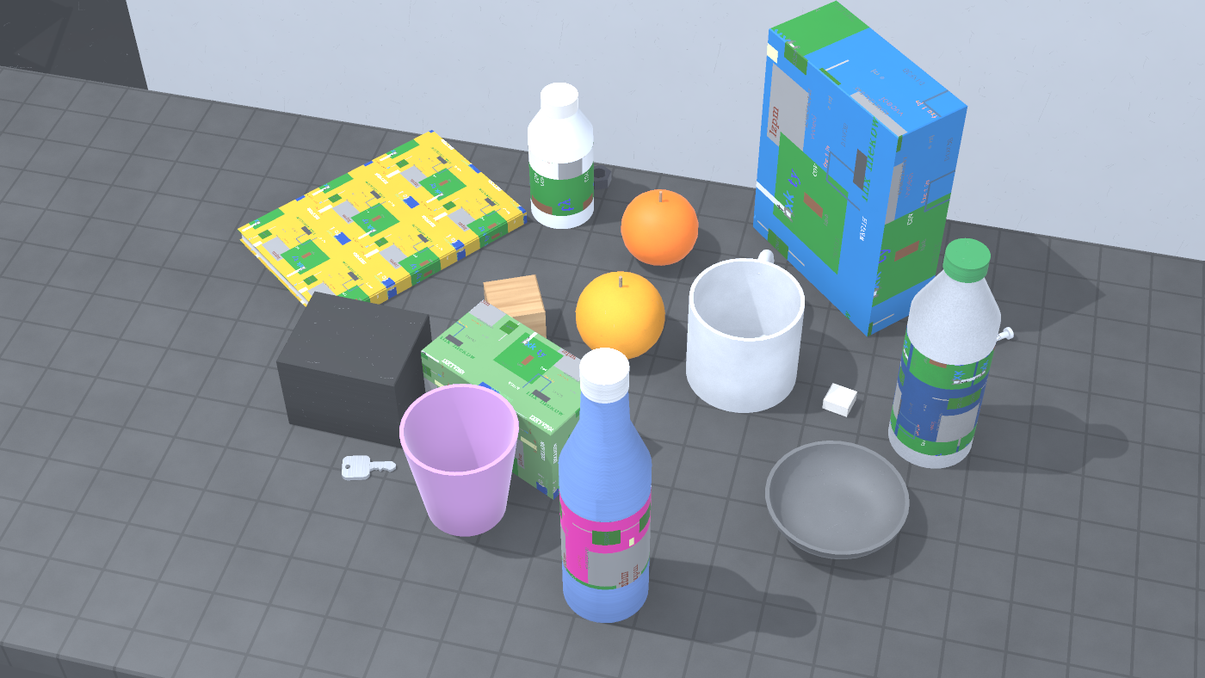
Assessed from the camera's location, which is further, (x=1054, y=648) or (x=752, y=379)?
(x=752, y=379)

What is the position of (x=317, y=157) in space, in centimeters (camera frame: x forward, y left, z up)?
(153.3, 25.0, 16.0)

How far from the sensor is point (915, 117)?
4.090 feet

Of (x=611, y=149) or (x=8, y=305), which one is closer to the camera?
(x=8, y=305)

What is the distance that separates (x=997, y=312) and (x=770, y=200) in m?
0.27

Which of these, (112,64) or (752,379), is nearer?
(752,379)

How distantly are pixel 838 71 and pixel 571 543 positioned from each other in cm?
40.5

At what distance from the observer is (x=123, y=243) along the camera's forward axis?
1.46 meters

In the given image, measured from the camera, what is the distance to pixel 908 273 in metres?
1.36

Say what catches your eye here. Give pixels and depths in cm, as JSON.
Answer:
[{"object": "box", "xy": [354, 367], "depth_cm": 126.7}, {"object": "book", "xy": [383, 224], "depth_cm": 145.5}]

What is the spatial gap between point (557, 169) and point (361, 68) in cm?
62.4

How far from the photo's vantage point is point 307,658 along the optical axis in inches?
46.62

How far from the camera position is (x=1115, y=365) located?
4.469 ft

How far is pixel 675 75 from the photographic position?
187.0 centimetres

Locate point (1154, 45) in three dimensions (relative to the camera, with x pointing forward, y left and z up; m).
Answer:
(1.699, -0.536, 0.286)

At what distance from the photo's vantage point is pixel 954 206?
1908 mm

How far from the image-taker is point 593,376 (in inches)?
41.25

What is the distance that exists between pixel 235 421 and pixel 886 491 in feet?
1.61
